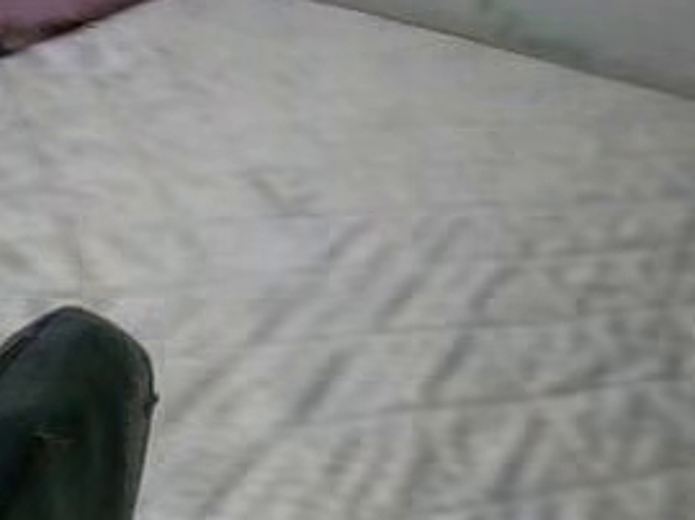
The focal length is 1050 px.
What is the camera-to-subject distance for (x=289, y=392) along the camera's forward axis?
73.5 centimetres

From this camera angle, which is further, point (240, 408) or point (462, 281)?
point (462, 281)

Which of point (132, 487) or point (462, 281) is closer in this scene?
point (132, 487)

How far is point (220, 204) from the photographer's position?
3.150ft

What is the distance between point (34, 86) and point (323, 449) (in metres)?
0.64

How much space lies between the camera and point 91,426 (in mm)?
84

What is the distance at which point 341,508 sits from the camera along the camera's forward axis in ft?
2.10

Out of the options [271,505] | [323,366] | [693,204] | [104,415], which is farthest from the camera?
[693,204]

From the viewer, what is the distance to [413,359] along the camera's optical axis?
2.572 feet

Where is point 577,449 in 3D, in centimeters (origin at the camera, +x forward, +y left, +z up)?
(71.5, -16.0, -13.1)

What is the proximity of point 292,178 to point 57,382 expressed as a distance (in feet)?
3.09

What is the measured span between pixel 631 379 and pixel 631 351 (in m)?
0.04

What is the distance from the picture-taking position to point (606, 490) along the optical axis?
681 millimetres

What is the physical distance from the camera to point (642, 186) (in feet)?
3.58

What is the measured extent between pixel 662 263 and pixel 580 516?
36.4 cm

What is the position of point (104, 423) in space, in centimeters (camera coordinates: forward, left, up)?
(8.8, 2.0, -1.4)

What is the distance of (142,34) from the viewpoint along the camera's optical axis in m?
1.31

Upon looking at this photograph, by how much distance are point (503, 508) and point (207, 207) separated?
0.42m

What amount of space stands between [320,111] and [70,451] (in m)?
1.10

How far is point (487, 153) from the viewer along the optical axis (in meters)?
1.12

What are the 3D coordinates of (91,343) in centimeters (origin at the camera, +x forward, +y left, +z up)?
(9.3, 2.2, -0.7)

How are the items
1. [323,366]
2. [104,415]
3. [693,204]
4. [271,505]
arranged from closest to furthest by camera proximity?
1. [104,415]
2. [271,505]
3. [323,366]
4. [693,204]

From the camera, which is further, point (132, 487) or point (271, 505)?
point (271, 505)
